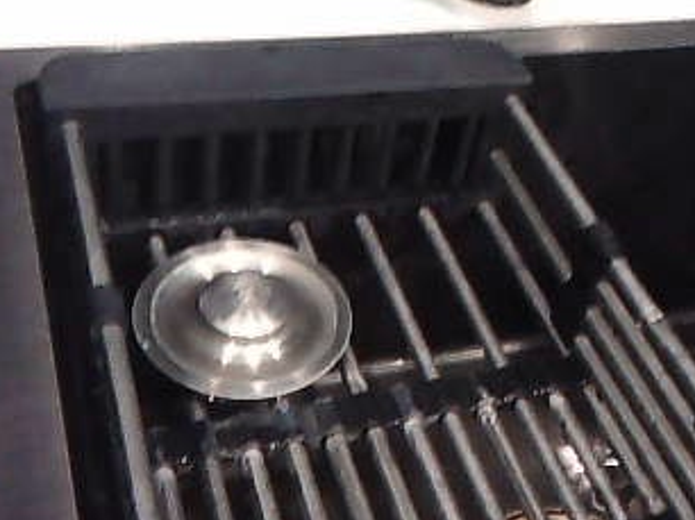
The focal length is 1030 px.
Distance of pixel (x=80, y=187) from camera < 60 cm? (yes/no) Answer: yes
